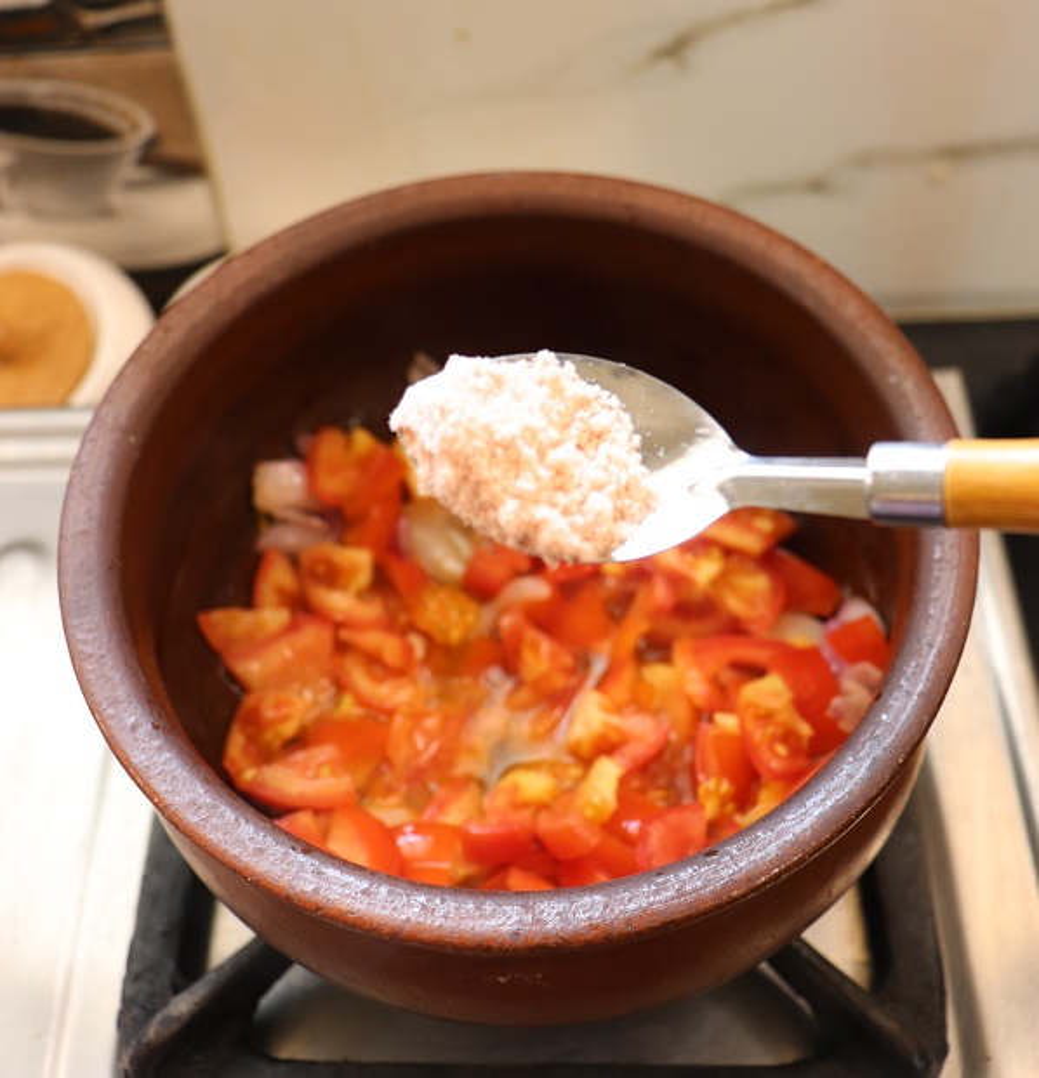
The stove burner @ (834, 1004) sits 0.513 m from the camera.
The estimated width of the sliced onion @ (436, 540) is 0.017 m.
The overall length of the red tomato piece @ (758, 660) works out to 0.043 m.
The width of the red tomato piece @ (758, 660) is 0.020 m.
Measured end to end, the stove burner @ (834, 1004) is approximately 0.199 m.
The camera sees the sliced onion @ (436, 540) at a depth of 0.586 m.
